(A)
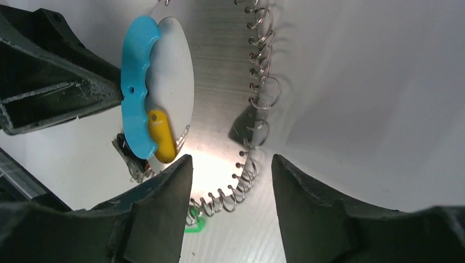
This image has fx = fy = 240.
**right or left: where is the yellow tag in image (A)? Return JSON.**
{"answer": "left"}

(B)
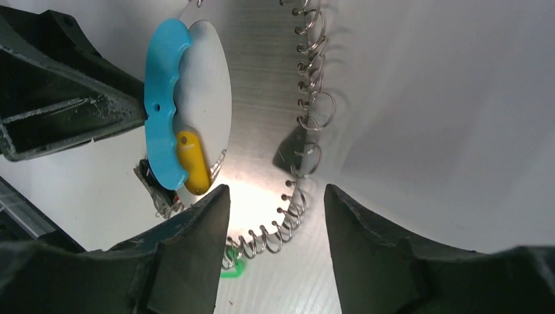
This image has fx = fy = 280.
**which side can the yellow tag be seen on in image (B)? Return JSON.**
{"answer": "left"}

